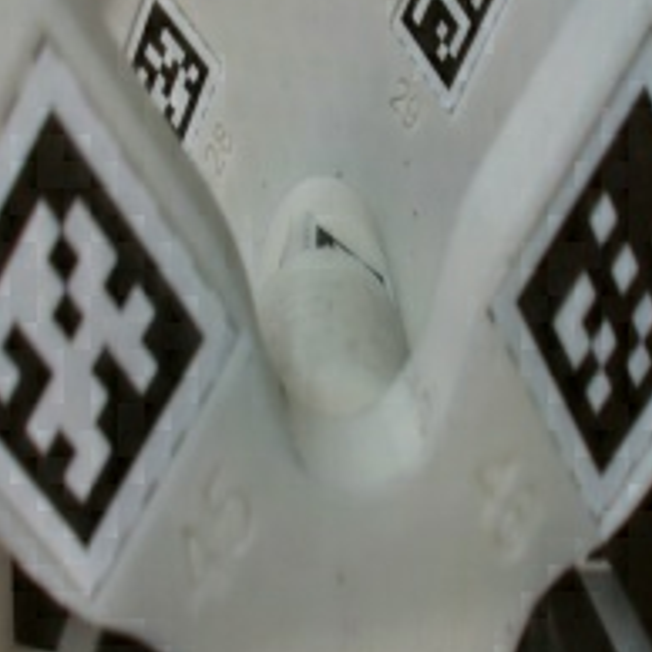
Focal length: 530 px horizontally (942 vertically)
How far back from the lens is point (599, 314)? Roughly 5.9 centimeters.
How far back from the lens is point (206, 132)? Roughly 14.9 centimeters.
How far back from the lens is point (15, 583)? Roughly 20.4 centimeters.
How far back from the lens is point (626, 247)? Roughly 5.8 centimeters.
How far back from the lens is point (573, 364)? Roughly 6.0 centimeters.
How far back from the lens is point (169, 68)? Roughly 14.6 centimeters.
